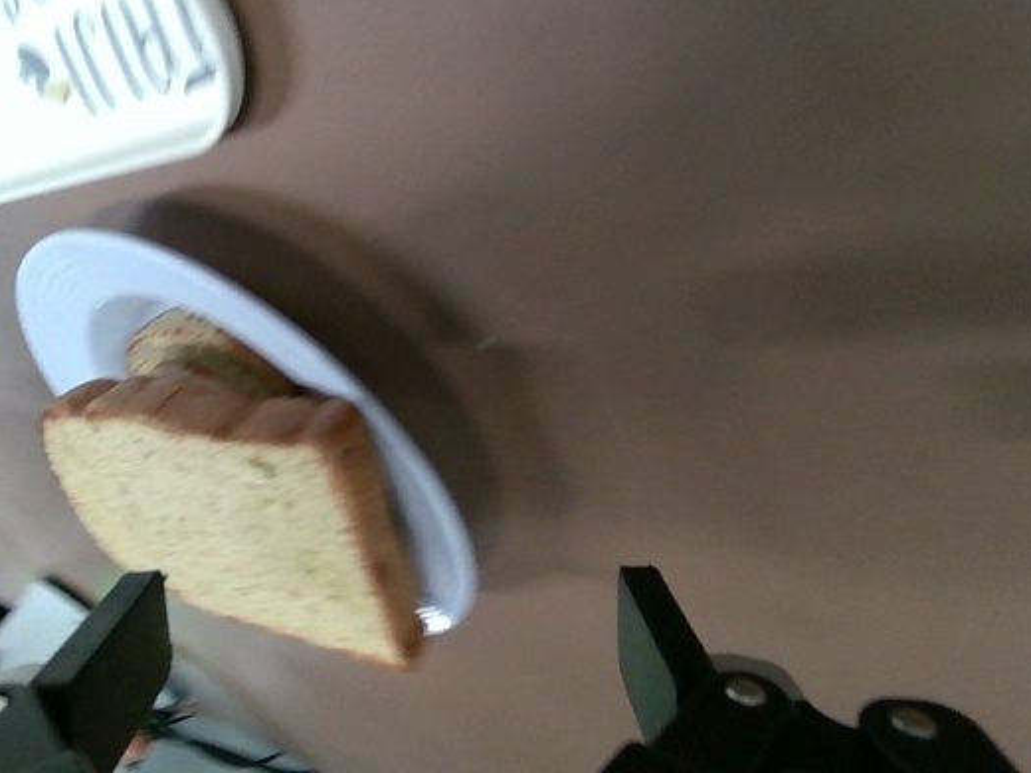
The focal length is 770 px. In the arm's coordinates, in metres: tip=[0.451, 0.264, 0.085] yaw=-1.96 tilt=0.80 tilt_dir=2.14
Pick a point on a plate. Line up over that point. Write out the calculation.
Plate: at (92, 287)
Spot straight below the gripper: (557, 334)
Gap right in the image ≈ -0.174 m
Gap up in the image ≈ -0.036 m (measured parallel to the ground, though from here the point appears above the landing spot)
Image right, in the arm's axes = (cos(yaw), sin(yaw)) = (cos(-1.96), sin(-1.96)) = (-0.379, -0.925)
Image up, in the arm's axes = (-sin(yaw), cos(yaw)) = (0.925, -0.379)
Move = gap right × image right + gap up × image up = -0.174 × (-0.379, -0.925) + (-0.036) × (0.925, -0.379) = (0.033, 0.175) m
Target = tip + move = (0.451, 0.264) + (0.033, 0.175) = (0.484, 0.439) m
Distance to move = √(0.033² + 0.175²) = 0.178 m
Already lined up (within 0.02 m)? 0.178 ≥ 0.02, so no
